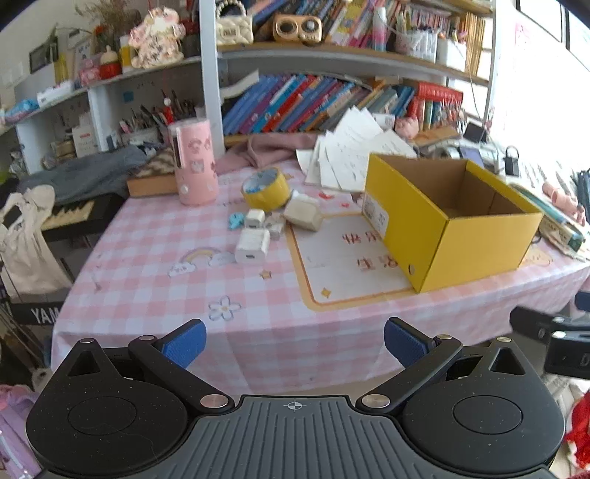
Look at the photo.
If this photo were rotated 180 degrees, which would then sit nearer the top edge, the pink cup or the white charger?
The white charger.

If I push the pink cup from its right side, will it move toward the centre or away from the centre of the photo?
Away from the centre.

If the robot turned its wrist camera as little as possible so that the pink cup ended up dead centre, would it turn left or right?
Left.

